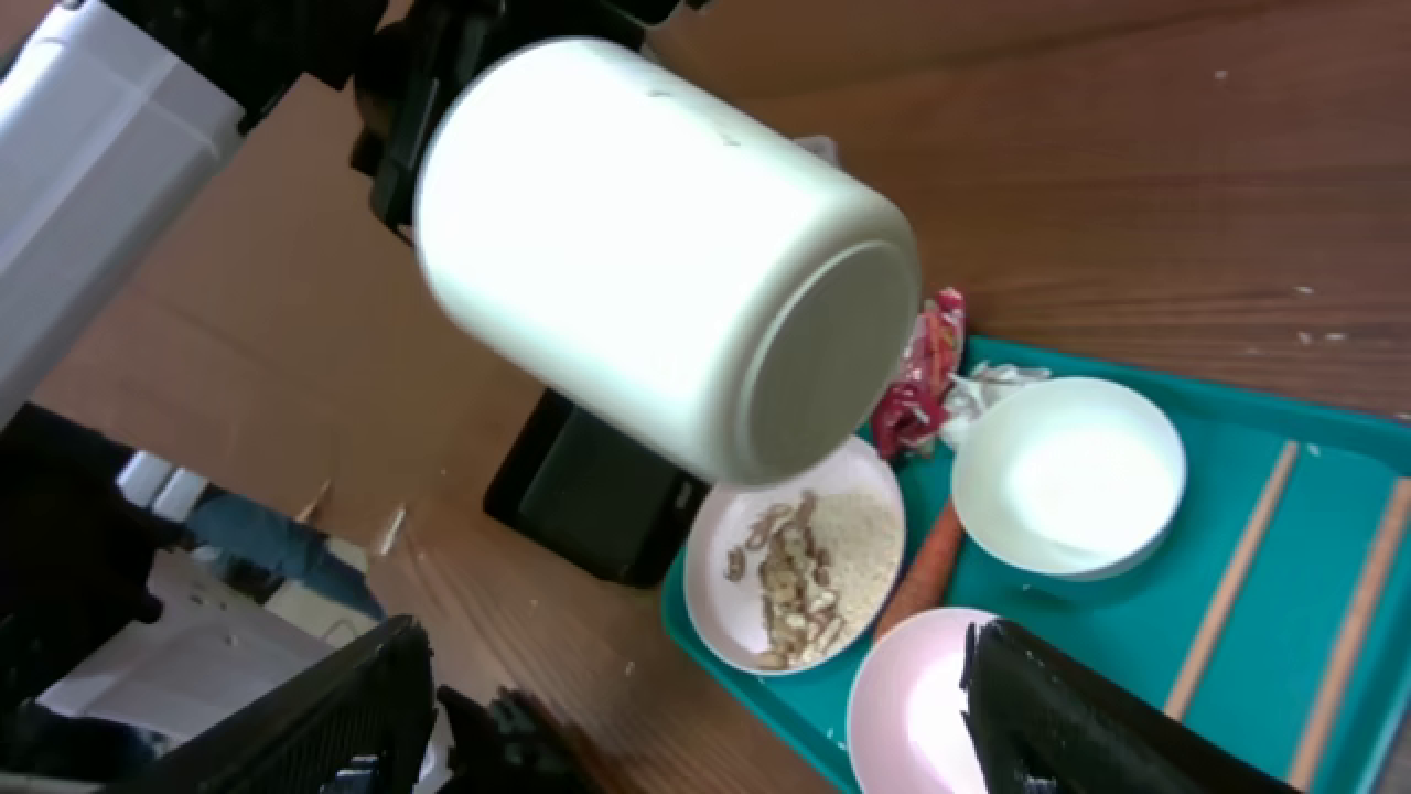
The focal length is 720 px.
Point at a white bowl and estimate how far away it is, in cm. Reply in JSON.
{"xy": [1070, 462], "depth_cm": 40.9}
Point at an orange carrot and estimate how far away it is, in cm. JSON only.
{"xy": [918, 594], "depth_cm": 43.4}
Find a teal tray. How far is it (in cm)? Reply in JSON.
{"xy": [1125, 620], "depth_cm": 37.9}
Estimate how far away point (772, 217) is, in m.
0.113
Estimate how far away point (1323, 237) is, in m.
0.422
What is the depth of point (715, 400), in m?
0.115
